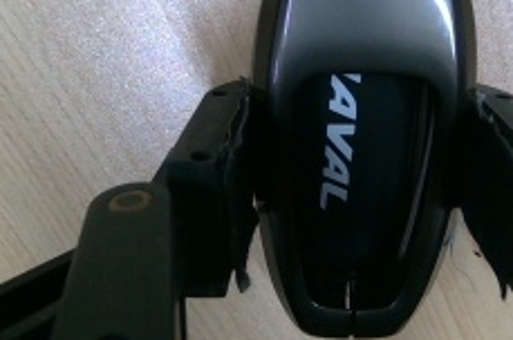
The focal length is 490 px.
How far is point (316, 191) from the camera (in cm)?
8.9
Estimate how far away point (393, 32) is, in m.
0.078
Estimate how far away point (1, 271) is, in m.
0.125
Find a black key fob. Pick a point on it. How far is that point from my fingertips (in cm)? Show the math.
Where the fingertips would meet: at (353, 140), depth ~ 11.2 cm
Black key fob: at (364, 59), depth ~ 7.9 cm
Forward = object depth - fingertip depth = 7.9 - 11.2 = -3.3 cm
Right of the fingertips ~ -0.1 cm
Down from the fingertips ~ -1.6 cm
Distance = sqrt(forward**2 + right**2 + down**2) = sqrt((-3.3)**2 + (-0.1)**2 + (-1.6)**2) = 3.7 cm
